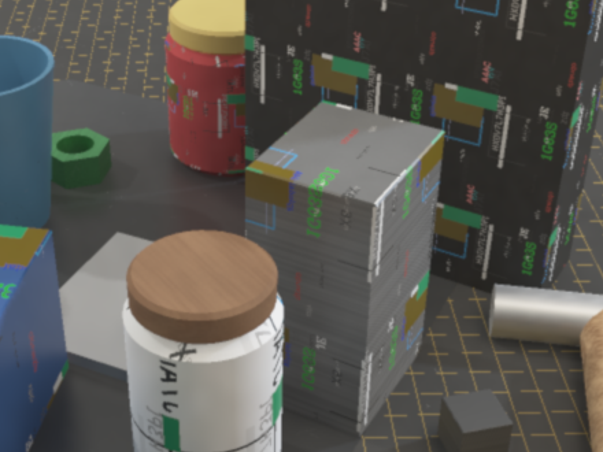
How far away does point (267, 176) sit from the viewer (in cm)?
45.7

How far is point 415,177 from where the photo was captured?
0.473 m

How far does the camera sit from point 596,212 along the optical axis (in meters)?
0.676

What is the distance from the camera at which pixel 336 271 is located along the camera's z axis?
46.5 cm

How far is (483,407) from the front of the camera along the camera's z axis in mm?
495

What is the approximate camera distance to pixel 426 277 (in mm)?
533

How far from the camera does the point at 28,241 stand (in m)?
0.487

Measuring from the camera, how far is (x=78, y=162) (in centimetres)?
67.7
